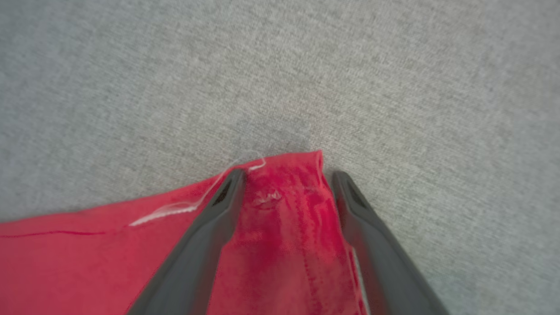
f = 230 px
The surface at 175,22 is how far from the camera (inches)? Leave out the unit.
3.7

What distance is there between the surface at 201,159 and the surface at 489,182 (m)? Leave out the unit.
0.129

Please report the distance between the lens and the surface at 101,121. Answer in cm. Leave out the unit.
9.8

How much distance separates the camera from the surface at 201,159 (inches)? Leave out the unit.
3.9

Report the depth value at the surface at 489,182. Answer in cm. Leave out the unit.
9.8

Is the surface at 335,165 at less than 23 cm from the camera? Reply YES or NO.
YES

